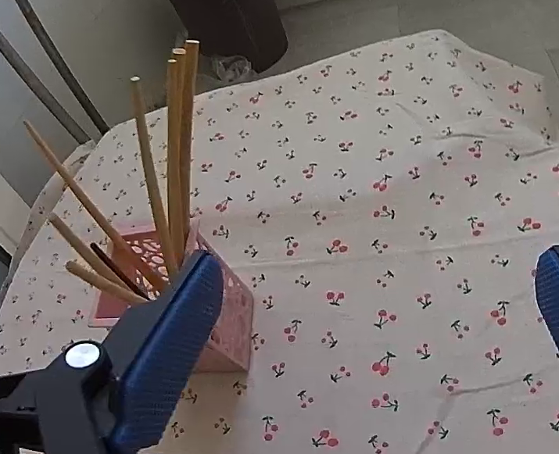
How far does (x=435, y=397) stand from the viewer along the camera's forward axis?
28.6 centimetres

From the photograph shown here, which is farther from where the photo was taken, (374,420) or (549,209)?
(549,209)

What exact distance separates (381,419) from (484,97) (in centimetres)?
30.2

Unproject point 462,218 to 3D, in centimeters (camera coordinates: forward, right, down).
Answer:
(35.4, 14.0, -0.4)

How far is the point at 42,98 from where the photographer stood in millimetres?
638

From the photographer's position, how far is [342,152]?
0.436 metres

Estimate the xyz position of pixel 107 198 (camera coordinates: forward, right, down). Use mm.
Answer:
(547, -205, -27)

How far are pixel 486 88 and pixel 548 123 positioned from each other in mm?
77

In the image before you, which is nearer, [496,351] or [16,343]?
[496,351]

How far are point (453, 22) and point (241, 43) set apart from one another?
476mm

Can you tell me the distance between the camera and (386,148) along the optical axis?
1.367ft

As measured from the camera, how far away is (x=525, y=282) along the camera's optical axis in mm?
303

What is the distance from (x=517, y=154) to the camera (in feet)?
1.199

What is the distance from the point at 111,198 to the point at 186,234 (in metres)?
0.276

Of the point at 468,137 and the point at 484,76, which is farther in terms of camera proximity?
the point at 484,76

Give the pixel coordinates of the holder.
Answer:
(225,319)

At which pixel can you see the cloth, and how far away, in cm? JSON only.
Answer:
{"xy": [428, 202], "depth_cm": 37.2}

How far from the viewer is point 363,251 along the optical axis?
0.373 metres

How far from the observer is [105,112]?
0.940 meters
